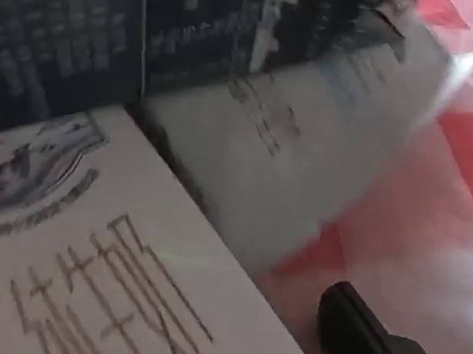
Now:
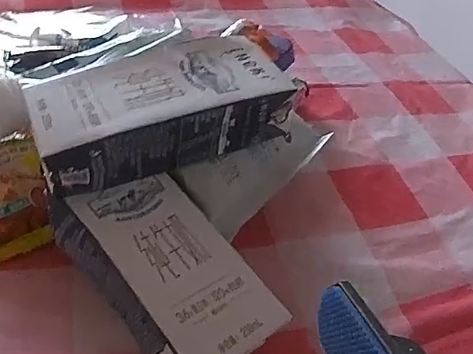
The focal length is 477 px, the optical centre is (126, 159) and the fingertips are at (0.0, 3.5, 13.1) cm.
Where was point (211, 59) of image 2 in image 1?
out of view
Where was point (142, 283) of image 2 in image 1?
out of view
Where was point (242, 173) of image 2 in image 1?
[304, 127]
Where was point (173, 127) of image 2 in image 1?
out of view
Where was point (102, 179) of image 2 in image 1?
out of view
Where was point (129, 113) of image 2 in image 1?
out of view
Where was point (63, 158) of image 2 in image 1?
out of view
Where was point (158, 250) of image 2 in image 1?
[73, 327]
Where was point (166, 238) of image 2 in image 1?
[97, 291]
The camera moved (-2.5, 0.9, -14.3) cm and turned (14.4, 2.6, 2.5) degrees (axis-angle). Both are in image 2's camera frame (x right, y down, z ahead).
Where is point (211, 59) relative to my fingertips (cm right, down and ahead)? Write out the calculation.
Match in image 1: out of view, so can't triangulate
Depth: about 24.2 cm
Right of the camera: about 4.4 cm
Down from the camera: about -5.2 cm
Offset = (right, down, depth) - fingertips = (4.4, -5.2, 24.2) - (0.0, 3.5, 13.1) = (4.4, -8.7, 11.1) cm
Between the fingers? no
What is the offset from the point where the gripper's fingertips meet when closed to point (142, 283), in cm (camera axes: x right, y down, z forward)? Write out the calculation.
Match in image 1: out of view, so can't triangulate
Depth: about 19.4 cm
Right of the camera: about 0.7 cm
Down from the camera: about 5.2 cm
Offset = (right, down, depth) - fingertips = (0.7, 5.2, 19.4) - (0.0, 3.5, 13.1) = (0.7, 1.7, 6.3) cm
Between the fingers? no
